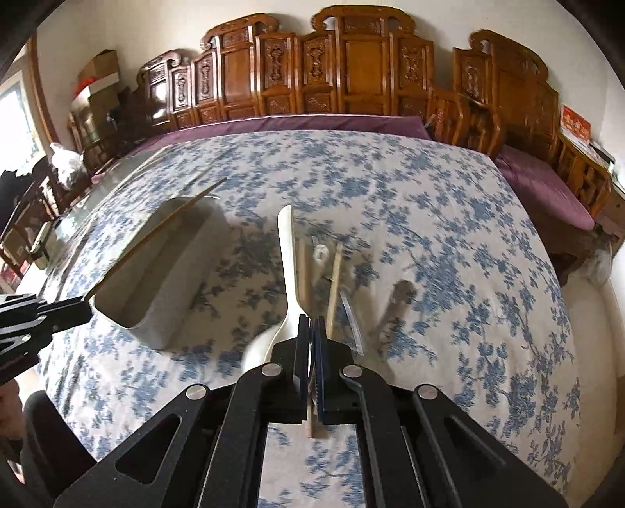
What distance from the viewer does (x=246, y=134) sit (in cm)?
62.1

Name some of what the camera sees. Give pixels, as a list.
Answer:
- white spoon [288, 269]

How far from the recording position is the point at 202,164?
0.514m

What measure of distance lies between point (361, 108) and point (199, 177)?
935mm

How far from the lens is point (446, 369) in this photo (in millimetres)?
187

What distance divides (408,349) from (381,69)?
1.227 metres

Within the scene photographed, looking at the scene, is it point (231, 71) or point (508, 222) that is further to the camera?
point (231, 71)

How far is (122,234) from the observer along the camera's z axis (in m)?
0.374

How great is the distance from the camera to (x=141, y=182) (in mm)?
520

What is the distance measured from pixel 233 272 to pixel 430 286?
234 millimetres

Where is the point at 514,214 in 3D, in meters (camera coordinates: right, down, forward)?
(0.376, -0.092, 0.319)

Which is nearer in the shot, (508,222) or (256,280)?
(256,280)

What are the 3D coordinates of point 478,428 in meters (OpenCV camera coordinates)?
(0.047, 0.046, 0.043)

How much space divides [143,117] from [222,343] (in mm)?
2029

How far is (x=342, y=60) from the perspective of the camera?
86.6cm

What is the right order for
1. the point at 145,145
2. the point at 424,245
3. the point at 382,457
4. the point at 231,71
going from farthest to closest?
the point at 145,145 → the point at 231,71 → the point at 424,245 → the point at 382,457

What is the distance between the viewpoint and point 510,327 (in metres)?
0.198

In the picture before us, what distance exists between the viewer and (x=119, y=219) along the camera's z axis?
0.414m
